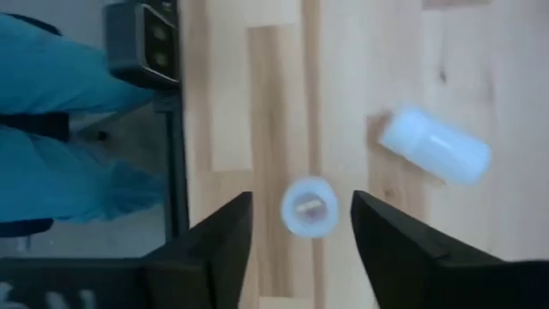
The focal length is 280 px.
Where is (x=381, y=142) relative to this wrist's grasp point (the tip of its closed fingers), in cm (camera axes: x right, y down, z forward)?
(6.2, -2.8, 8.3)

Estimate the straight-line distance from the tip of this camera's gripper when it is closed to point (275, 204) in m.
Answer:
0.112

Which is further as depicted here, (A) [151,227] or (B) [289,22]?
(A) [151,227]

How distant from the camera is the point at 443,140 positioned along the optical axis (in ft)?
0.561

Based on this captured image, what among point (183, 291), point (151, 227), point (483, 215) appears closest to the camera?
point (183, 291)

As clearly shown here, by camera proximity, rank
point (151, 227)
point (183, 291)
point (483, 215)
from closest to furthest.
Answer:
point (183, 291) → point (483, 215) → point (151, 227)

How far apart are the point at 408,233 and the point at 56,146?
754 millimetres

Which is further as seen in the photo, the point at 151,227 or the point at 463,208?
the point at 151,227

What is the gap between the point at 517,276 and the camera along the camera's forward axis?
0.131 feet

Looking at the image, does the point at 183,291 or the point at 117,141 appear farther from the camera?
the point at 117,141

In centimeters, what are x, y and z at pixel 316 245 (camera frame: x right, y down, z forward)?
(3.0, 6.9, 21.5)

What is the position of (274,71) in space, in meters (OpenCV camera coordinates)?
(-0.002, -0.065, 0.215)

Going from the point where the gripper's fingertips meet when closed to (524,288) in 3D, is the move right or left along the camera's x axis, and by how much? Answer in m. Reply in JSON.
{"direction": "right", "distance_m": 0.025}

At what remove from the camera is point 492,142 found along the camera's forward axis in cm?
19.4

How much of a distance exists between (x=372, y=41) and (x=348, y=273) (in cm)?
17.5

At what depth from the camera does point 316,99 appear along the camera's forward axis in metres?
0.211

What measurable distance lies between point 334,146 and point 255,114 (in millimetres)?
66

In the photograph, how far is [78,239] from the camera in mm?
995

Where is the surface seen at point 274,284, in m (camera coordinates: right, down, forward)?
(-0.002, 0.102, 0.221)

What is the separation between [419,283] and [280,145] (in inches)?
6.33

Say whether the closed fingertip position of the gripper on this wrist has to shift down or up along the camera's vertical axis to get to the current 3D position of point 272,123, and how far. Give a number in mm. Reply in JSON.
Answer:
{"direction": "up", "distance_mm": 44}

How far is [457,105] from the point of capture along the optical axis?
196mm

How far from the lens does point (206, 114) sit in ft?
0.738

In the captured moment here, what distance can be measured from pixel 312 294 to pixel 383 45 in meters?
0.197

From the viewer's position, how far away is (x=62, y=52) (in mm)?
537

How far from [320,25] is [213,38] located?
0.085 meters

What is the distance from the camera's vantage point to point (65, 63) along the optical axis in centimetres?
54.0
